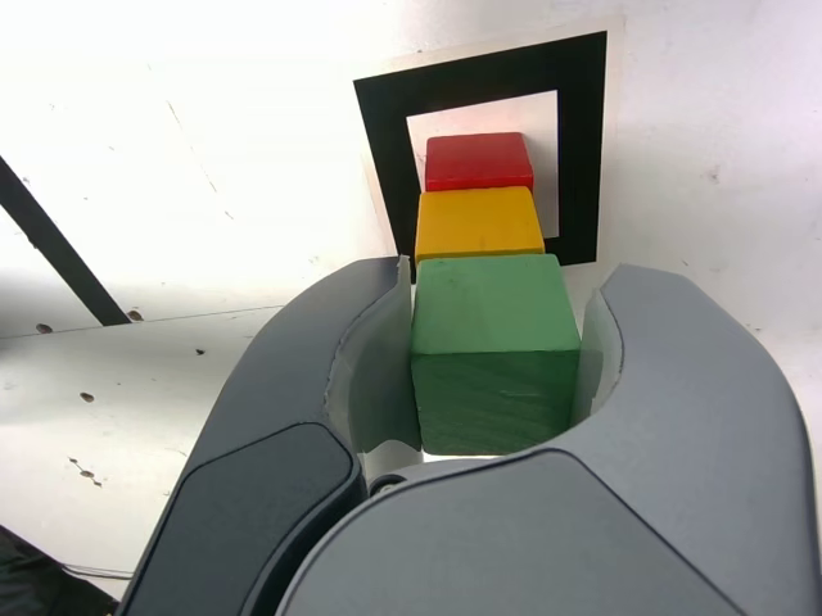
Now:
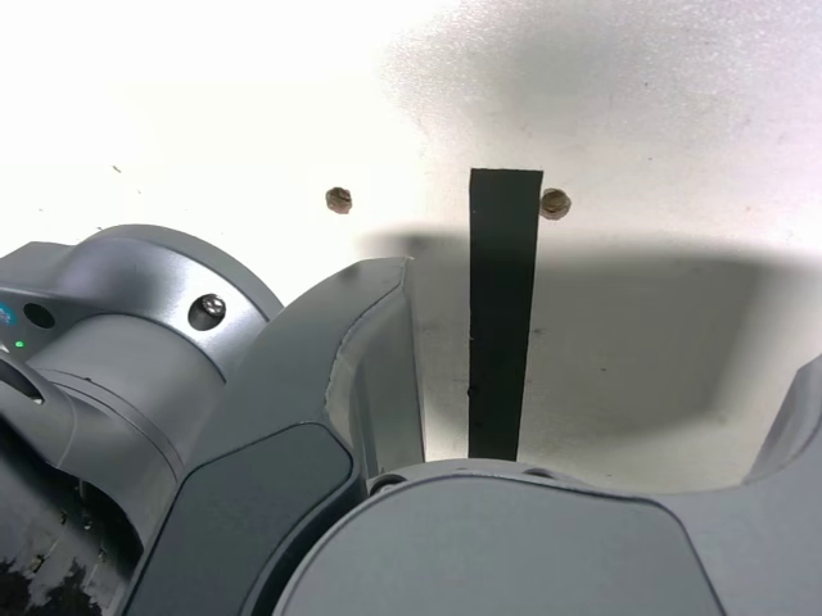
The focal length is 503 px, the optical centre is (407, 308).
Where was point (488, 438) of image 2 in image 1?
[72, 273]
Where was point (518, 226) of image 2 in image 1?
out of view
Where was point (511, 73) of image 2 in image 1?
out of view
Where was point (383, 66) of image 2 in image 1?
out of view
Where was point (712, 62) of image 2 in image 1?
out of view
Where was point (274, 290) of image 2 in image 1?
out of view
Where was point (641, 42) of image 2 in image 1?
out of view
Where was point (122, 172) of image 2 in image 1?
out of view
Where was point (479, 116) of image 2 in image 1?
out of view
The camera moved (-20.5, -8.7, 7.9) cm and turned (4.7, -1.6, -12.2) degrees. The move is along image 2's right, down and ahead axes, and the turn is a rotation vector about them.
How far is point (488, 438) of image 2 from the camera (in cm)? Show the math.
In image 1: (72, 273)
Lens distortion: small
Without the rotation = (72, 273) rotated by (-4.7, 1.6, 12.2) degrees = (105, 248)
Disparity in x = 105 - 488 = -383 px
Pixels from centre = 105 - 407 = -302 px
Depth = (focal length · move right - pixels from centre · move ahead) / disparity = (503 · (-20.5) - (-302) · 7.9) / (-383) = (-10311.5 - (-2385.8)) / (-383) = -7925.7 / (-383) = 20.7 cm
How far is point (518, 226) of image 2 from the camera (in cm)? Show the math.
In image 1: out of view, so can't triangulate
Depth by eye ≈ 14.9 cm
